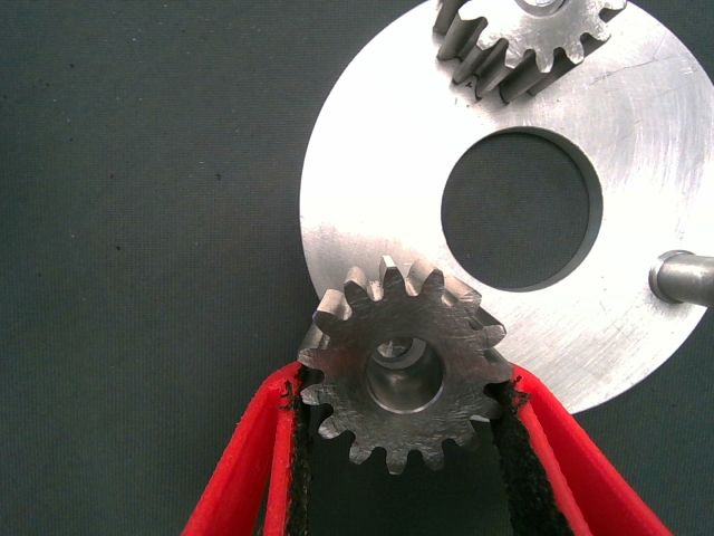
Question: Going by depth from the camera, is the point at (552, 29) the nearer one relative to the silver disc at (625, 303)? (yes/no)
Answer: yes

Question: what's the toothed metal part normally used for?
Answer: transmitting rotation and torque

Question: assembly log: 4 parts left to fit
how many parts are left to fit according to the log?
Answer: There are 4 parts left to fit.

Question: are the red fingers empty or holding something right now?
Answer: holding a metal gear

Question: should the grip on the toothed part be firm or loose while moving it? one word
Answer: Firm

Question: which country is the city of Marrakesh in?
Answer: Marrakesh is in Morocco.

